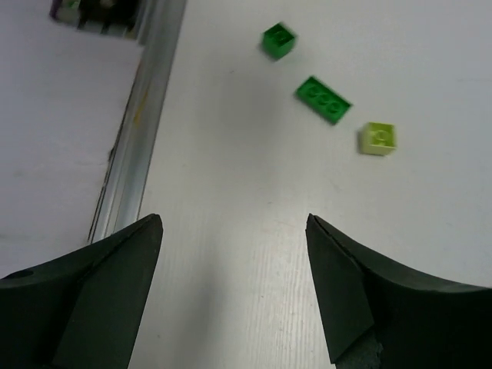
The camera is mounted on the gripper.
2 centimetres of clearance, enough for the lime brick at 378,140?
no
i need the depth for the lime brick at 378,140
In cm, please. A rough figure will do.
34
